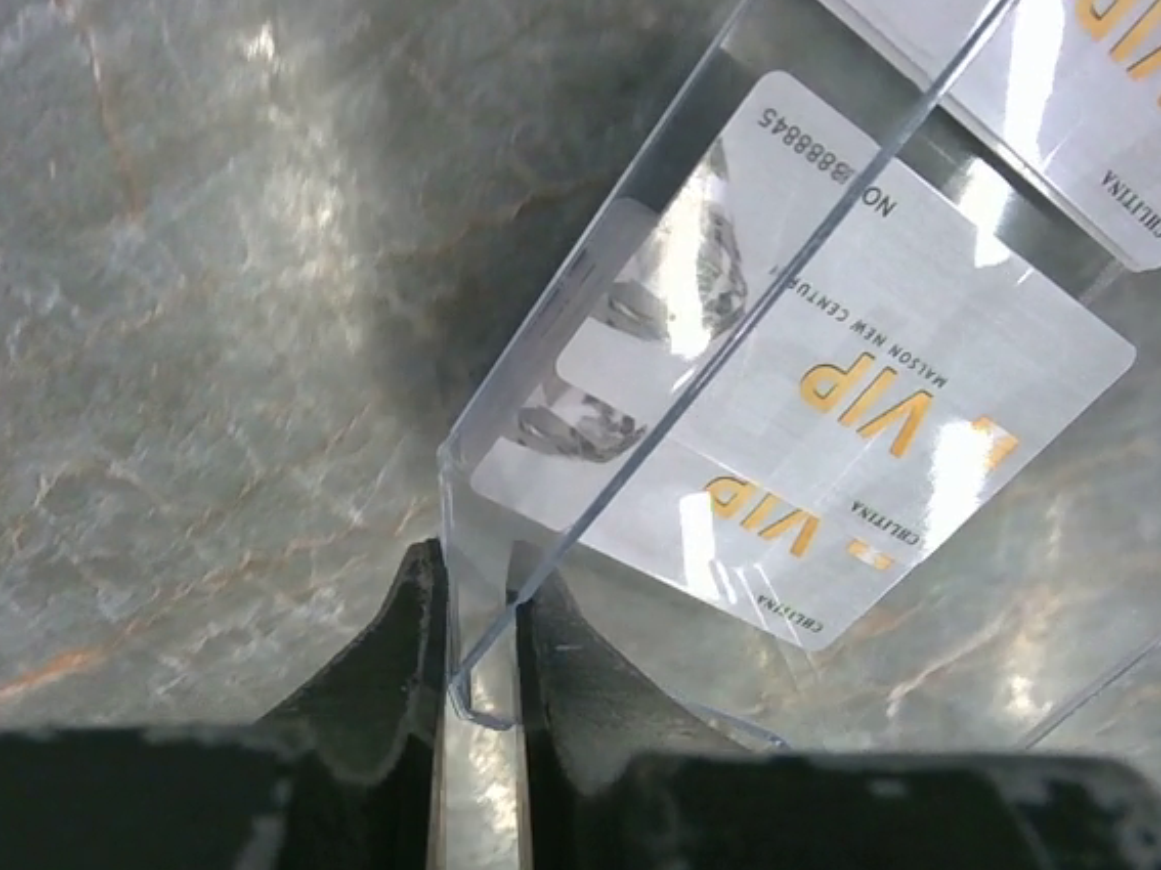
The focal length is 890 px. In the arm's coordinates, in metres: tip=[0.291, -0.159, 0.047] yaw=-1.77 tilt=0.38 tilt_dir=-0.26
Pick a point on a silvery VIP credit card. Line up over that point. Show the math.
Silvery VIP credit card: at (1157, 70)
Where the gripper would land: (486, 521)
Error right in the image ≈ 0.105 m
Error up in the image ≈ 0.075 m
Image right, in the arm's axes = (cos(yaw), sin(yaw)) = (cos(-1.77), sin(-1.77)) = (-0.198, -0.980)
Image up, in the arm's axes = (-sin(yaw), cos(yaw)) = (0.980, -0.198)
Move = error right · image right + error up · image up = 0.105 · (-0.198, -0.980) + 0.075 · (0.980, -0.198) = (0.053, -0.118) m
Target = tip + move = (0.291, -0.159) + (0.053, -0.118) = (0.344, -0.277) m
Length of the move = √(0.053² + (-0.118)²) = 0.129 m
Lined up already (within 0.02 m)? 0.129 ≥ 0.02, so no
